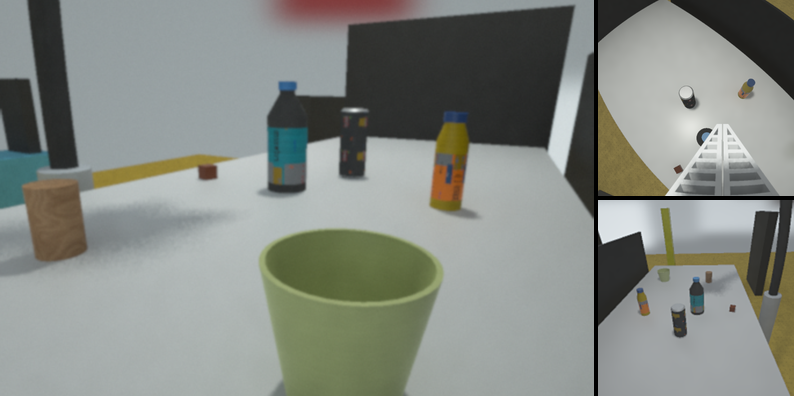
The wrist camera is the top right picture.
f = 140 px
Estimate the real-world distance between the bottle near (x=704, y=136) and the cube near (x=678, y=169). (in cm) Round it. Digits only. 22
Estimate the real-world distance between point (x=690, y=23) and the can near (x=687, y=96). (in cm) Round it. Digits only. 53
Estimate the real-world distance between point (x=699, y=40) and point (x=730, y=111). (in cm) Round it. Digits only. 42
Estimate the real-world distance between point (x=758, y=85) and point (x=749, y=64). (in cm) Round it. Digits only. 13
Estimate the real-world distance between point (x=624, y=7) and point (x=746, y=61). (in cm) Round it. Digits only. 88
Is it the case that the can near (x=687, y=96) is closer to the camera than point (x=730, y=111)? yep
